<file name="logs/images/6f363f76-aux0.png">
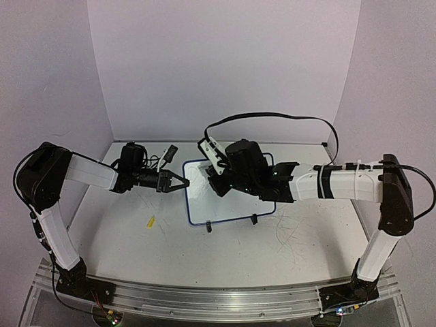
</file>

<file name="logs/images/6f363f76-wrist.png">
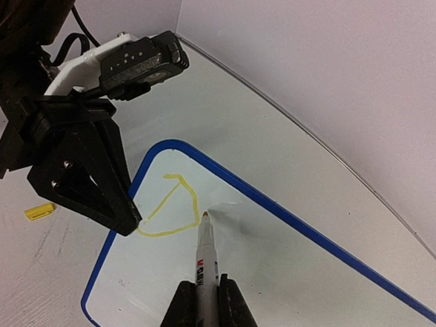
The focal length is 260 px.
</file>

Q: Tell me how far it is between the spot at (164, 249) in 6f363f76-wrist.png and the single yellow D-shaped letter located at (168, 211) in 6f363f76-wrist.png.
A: around 2.9 centimeters
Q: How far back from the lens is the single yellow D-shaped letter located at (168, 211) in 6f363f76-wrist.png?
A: around 15.8 centimeters
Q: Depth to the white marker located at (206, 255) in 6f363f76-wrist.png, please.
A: around 10.8 centimeters
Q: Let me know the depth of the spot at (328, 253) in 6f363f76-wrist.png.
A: around 13.5 centimeters
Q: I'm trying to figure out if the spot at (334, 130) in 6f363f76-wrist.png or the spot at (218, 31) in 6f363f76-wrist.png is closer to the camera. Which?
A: the spot at (334, 130) in 6f363f76-wrist.png
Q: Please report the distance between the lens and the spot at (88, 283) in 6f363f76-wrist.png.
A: around 19.3 centimeters
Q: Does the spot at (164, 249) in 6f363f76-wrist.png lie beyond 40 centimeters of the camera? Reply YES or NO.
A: NO
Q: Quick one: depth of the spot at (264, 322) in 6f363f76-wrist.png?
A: around 15.6 centimeters
